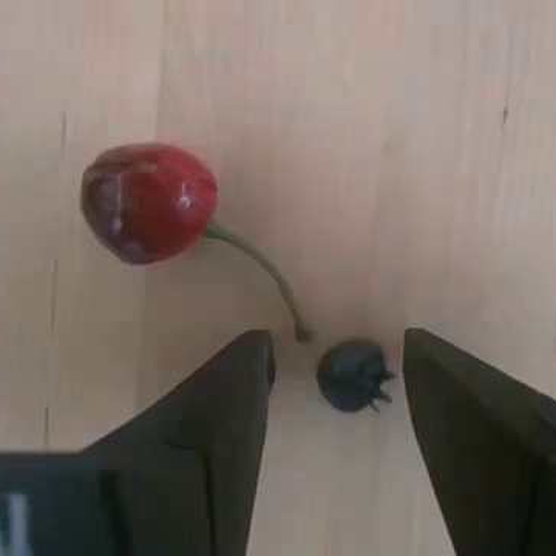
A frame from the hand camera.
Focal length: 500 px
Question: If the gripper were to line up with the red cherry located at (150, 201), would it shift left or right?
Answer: Confirmed: left.

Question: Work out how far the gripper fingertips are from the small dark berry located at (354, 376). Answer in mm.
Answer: The gap is 6 millimeters.

